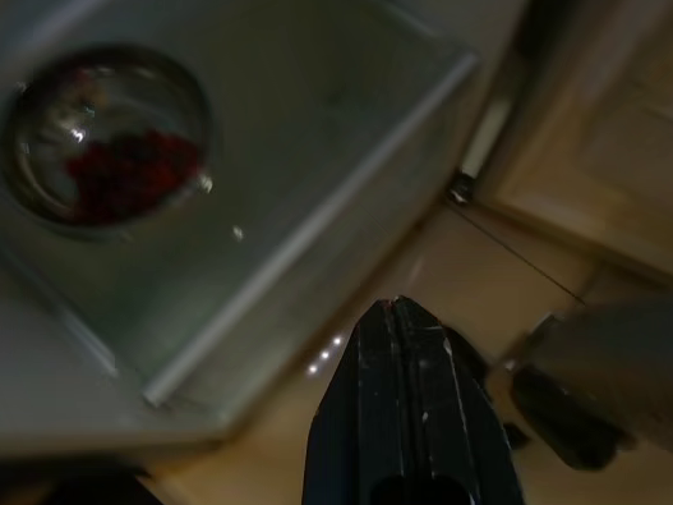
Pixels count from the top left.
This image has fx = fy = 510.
Measured in 3D, the distance from the surface at (33,109) to the surface at (303,348) is 0.46 meters.
The camera's distance to the surface at (328,430) comes out to 0.07 meters.
The range from the camera to the surface at (484,113) is 0.66 meters.
Of the surface at (514,7) and the surface at (303,348), the one sitting further away is the surface at (303,348).
The distance from the surface at (484,113) to the surface at (328,430) is 0.66 meters.
Checking the surface at (314,352) against the surface at (22,88), the farther from the camera turns out to be the surface at (314,352).
